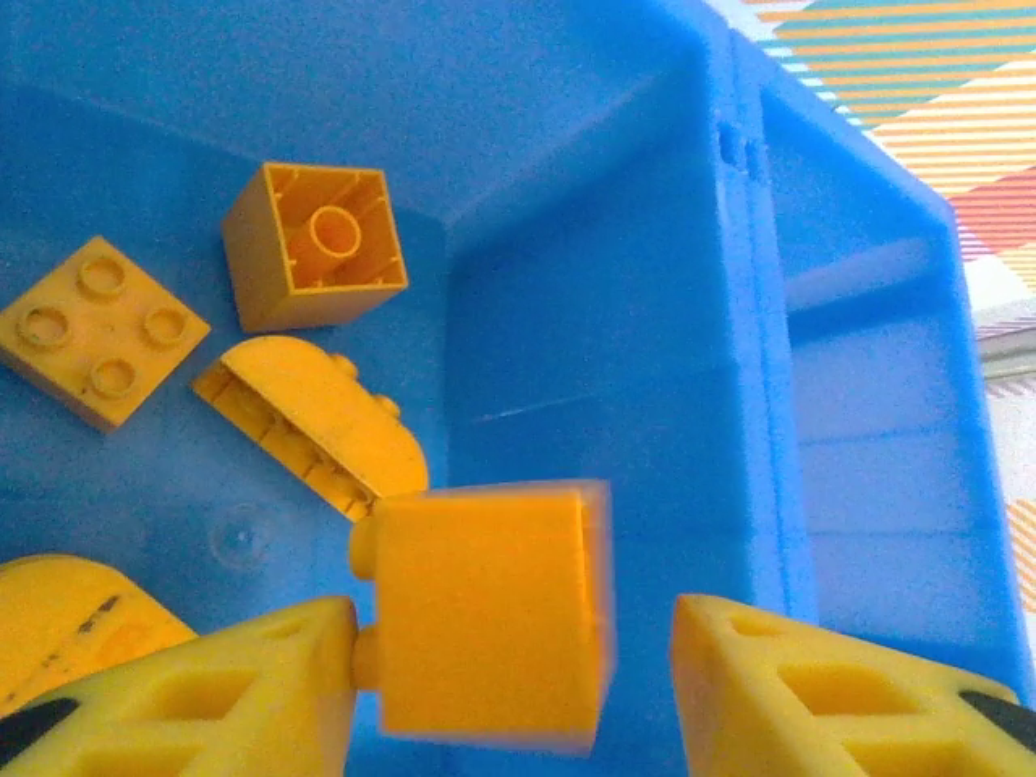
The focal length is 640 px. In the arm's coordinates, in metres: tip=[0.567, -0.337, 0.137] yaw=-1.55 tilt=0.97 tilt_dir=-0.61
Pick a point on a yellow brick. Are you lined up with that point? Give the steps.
Yellow brick: pixel (488, 648)
Going straight down, the gripper lands at: (514, 631)
Error right in the image: about -0.012 m
Error up in the image: about -0.001 m
Image right, in the arm's axes = (cos(yaw), sin(yaw)) = (cos(-1.55), sin(-1.55)) = (0.021, -1.000)
Image up, in the arm's axes = (-sin(yaw), cos(yaw)) = (1.000, 0.021)
Move = error right * image right + error up * image up = -0.012 * (0.021, -1.000) + (-0.001) * (1.000, 0.021) = (-0.001, 0.012) m
Target = tip + move = (0.567, -0.337) + (-0.001, 0.012) = (0.566, -0.325) m
Length of the move = sqrt((-0.001)^2 + 0.012^2) = 0.012 m
Lined up (within 0.02 m)? 0.012 < 0.02, so yes
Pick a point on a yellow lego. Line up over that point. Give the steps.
Yellow lego: pixel (94, 332)
Going straight down, the gripper lands at: (514, 631)
Error right in the image: about -0.050 m
Error up in the image: about 0.060 m
Image right, in the arm's axes = (cos(yaw), sin(yaw)) = (cos(-1.55), sin(-1.55)) = (0.021, -1.000)
Image up, in the arm's axes = (-sin(yaw), cos(yaw)) = (1.000, 0.021)
Move = error right * image right + error up * image up = -0.050 * (0.021, -1.000) + 0.060 * (1.000, 0.021) = (0.059, 0.051) m
Target = tip + move = (0.567, -0.337) + (0.059, 0.051) = (0.626, -0.286) m
Length of the move = sqrt(0.059^2 + 0.051^2) = 0.078 m
Lined up to begin with (within 0.02 m)? 0.078 >= 0.02, so no
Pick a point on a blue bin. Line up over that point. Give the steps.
Blue bin: pixel (685, 295)
Going straight down, the gripper lands at: (514, 631)
Error right in the image: about 0.053 m
Error up in the image: about 0.070 m
Image right, in the arm's axes = (cos(yaw), sin(yaw)) = (cos(-1.55), sin(-1.55)) = (0.021, -1.000)
Image up, in the arm's axes = (-sin(yaw), cos(yaw)) = (1.000, 0.021)
Move = error right * image right + error up * image up = 0.053 * (0.021, -1.000) + 0.070 * (1.000, 0.021) = (0.071, -0.052) m
Target = tip + move = (0.567, -0.337) + (0.071, -0.052) = (0.638, -0.389) m
Length of the move = sqrt(0.071^2 + (-0.052)^2) = 0.088 m
Lined up to begin with (within 0.02 m)? 0.088 >= 0.02, so no
